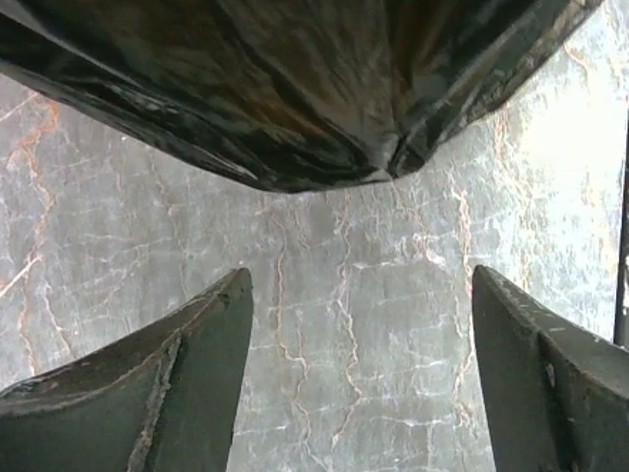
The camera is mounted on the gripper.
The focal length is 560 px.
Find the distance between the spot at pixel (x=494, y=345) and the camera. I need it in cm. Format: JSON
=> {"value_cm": 12.2}
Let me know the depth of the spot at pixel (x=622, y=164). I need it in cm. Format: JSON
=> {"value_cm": 25.0}
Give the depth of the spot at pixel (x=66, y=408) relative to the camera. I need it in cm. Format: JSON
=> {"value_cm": 6.5}
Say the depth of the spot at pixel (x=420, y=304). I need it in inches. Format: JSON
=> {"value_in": 10.5}
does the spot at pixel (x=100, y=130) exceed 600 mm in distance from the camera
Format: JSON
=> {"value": false}
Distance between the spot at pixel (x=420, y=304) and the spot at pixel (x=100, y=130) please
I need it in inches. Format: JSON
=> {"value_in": 7.5}
